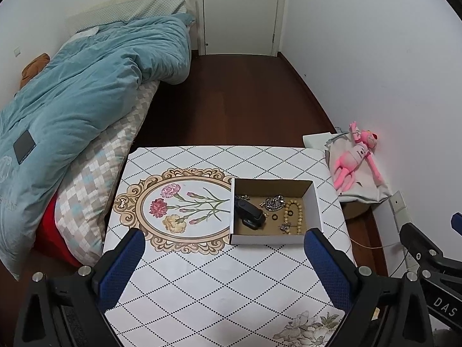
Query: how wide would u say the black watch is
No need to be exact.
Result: 73 millimetres.
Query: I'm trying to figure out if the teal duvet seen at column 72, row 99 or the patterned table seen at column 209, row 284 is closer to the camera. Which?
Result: The patterned table.
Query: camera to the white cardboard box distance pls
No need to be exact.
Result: 341 millimetres.
